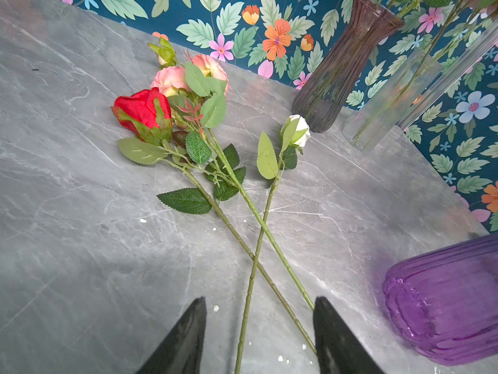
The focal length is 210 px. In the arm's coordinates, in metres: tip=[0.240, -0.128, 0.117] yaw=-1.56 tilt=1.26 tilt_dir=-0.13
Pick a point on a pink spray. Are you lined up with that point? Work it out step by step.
Pink spray: at (171, 80)
Where the gripper would land if it went straight down: (205, 352)
Error right in the picture ≈ -0.102 m
Error up in the picture ≈ 0.252 m
Picture right, in the arm's axes = (cos(yaw), sin(yaw)) = (cos(-1.56), sin(-1.56)) = (0.011, -1.000)
Picture up, in the arm's axes = (-sin(yaw), cos(yaw)) = (1.000, 0.011)
Move = error right × picture right + error up × picture up = -0.102 × (0.011, -1.000) + 0.252 × (1.000, 0.011) = (0.251, 0.105) m
Goal = tip + move = (0.240, -0.128) + (0.251, 0.105) = (0.491, -0.023) m
Distance to move = √(0.251² + 0.105²) = 0.272 m
Lined up (within 0.02 m)? 0.272 ≥ 0.02, so no
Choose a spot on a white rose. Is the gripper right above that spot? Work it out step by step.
White rose: at (299, 128)
Where the gripper would land if it went straight down: (205, 352)
Error right in the picture ≈ 0.095 m
Error up in the picture ≈ 0.285 m
Picture right, in the arm's axes = (cos(yaw), sin(yaw)) = (cos(-1.56), sin(-1.56)) = (0.011, -1.000)
Picture up, in the arm's axes = (-sin(yaw), cos(yaw)) = (1.000, 0.011)
Move = error right × picture right + error up × picture up = 0.095 × (0.011, -1.000) + 0.285 × (1.000, 0.011) = (0.286, -0.092) m
Goal = tip + move = (0.240, -0.128) + (0.286, -0.092) = (0.526, -0.220) m
Distance to move = √(0.286² + (-0.092)²) = 0.300 m
Lined up (within 0.02 m)? 0.300 ≥ 0.02, so no
